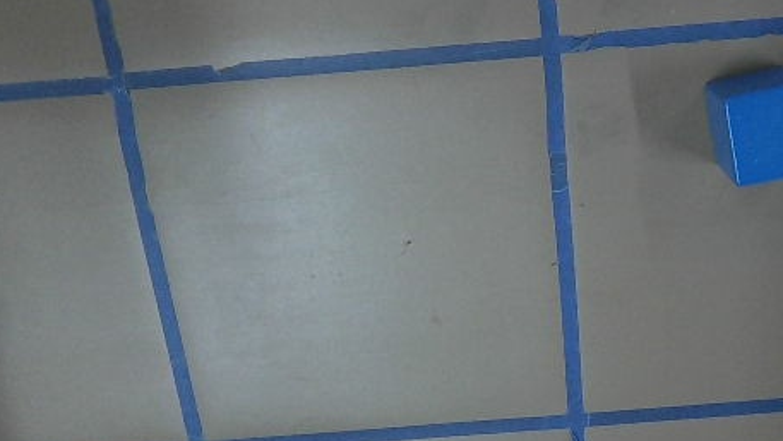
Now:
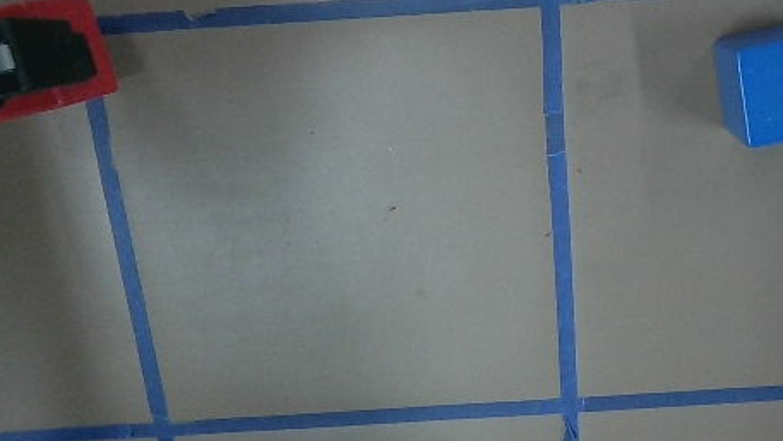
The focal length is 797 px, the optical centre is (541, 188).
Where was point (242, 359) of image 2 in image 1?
[271, 383]
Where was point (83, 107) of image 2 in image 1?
[120, 155]
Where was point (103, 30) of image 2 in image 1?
[138, 84]
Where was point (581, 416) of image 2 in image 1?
[587, 430]
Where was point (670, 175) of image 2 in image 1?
[666, 208]
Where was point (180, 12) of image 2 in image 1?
[208, 67]
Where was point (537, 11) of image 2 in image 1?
[539, 59]
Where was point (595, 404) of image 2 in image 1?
[600, 418]
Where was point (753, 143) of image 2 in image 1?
[741, 182]
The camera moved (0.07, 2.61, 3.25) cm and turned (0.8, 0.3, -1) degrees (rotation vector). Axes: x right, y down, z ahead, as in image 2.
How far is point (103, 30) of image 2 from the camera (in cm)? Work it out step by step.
Same point in image 1: (138, 84)
Lens distortion: small
Corrected for the turn = (138, 84) rotated by (-0.8, -0.3, 1) degrees = (135, 88)
Parallax in y = 88 - 30 = 58 px
Pixels from centre = 88 - 188 = -100 px
Depth = (focal length × move down - pixels from centre × move ahead) / parallax = (797 × 2.61 - (-100) × 3.25) / 58 = (2080.17 - (-325)) / 58 = 2405.17 / 58 = 41.5 cm
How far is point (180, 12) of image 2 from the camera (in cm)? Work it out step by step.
Same point in image 1: (208, 67)
Lens distortion: small
Corrected for the turn = (208, 67) rotated by (-0.8, -0.3, 1) degrees = (206, 72)
Parallax in y = 72 - 12 = 60 px
Pixels from centre = 72 - 188 = -116 px
Depth = (focal length × move down - pixels from centre × move ahead) / parallax = (797 × 2.61 - (-116) × 3.25) / 60 = (2080.17 - (-377)) / 60 = 2457.17 / 60 = 41.0 cm
